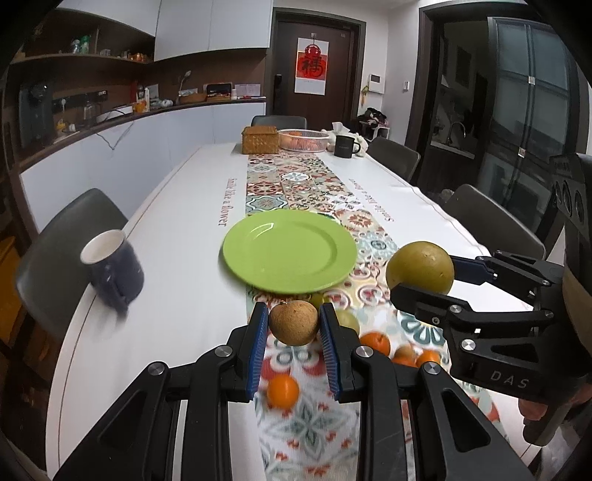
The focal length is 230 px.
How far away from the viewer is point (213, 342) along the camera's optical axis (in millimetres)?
237

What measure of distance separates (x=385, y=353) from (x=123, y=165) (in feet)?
4.699

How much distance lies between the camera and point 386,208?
21.42 inches

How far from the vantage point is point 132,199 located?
1107 mm

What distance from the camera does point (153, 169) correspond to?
1363 mm

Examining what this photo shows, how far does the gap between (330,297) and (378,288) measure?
0.259 feet

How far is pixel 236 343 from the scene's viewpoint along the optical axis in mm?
86

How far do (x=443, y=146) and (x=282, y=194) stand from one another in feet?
7.056

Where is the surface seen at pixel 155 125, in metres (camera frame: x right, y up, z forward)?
(-1.044, 0.955, 1.294)

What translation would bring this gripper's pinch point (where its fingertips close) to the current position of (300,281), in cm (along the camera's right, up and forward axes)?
(1.0, -0.6, 17.9)

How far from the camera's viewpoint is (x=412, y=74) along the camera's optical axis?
1.335 m

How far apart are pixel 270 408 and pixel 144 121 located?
171.2 cm

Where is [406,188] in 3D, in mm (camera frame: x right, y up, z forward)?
(388, 216, 690)

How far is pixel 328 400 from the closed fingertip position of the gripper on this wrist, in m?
0.136

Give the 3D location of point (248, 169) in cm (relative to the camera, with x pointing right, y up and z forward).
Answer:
(-15.0, 27.6, 71.8)

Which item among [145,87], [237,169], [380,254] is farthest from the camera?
[145,87]

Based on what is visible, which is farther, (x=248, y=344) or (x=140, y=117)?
(x=140, y=117)

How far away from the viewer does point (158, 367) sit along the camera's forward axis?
6.3cm

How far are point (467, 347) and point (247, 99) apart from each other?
208.5 centimetres

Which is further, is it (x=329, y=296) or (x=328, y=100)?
(x=328, y=100)

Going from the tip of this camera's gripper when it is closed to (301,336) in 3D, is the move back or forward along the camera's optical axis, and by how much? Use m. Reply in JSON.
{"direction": "back", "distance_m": 0.026}

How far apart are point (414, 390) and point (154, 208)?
0.594 metres

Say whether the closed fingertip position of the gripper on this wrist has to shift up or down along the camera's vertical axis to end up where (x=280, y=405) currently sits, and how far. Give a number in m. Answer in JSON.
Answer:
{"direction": "down", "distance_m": 0.105}

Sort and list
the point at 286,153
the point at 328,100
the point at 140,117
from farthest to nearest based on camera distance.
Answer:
the point at 328,100
the point at 140,117
the point at 286,153

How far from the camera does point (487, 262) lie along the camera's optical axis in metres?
0.120

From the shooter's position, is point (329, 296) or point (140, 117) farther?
point (140, 117)

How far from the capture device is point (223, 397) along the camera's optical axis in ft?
0.199
